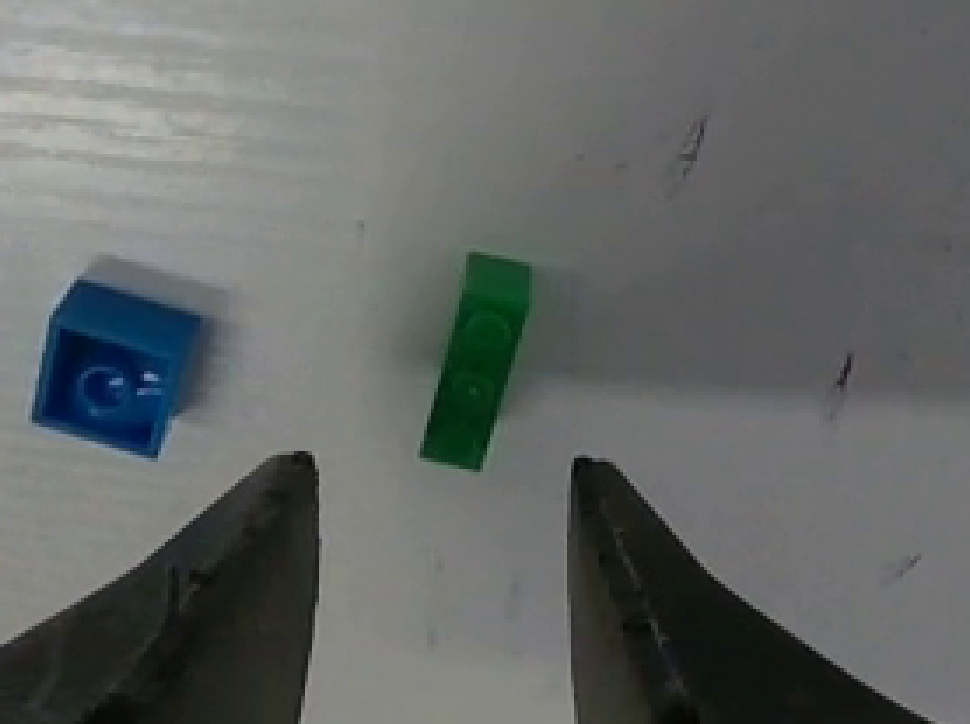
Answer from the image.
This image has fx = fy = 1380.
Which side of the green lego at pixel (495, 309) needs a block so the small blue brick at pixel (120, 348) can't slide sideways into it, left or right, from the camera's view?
left
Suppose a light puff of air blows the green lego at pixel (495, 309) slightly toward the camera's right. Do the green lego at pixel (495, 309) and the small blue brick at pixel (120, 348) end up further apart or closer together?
further apart
